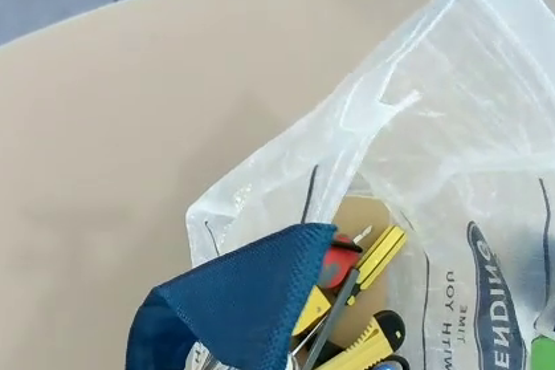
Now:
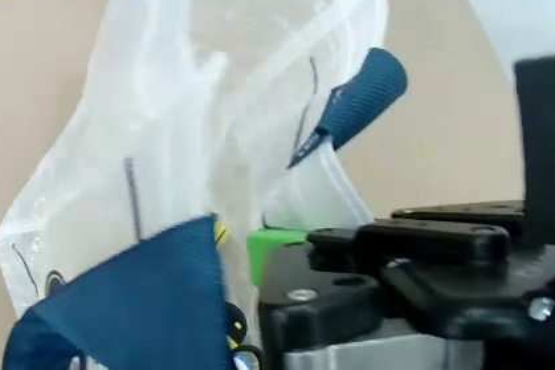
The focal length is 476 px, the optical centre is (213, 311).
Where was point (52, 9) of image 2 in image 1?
[267, 9]
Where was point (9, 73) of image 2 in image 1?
[223, 59]
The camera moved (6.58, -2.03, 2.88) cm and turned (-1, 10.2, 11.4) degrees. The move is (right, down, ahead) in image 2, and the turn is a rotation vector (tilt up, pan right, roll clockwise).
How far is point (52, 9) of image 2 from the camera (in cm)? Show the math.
Match in image 1: (267, 9)
Lens distortion: too large to triangulate
Estimated depth ≈ 33.8 cm
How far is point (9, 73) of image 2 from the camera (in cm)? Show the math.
Match in image 1: (223, 59)
Lens distortion: too large to triangulate
Estimated depth ≈ 33.5 cm
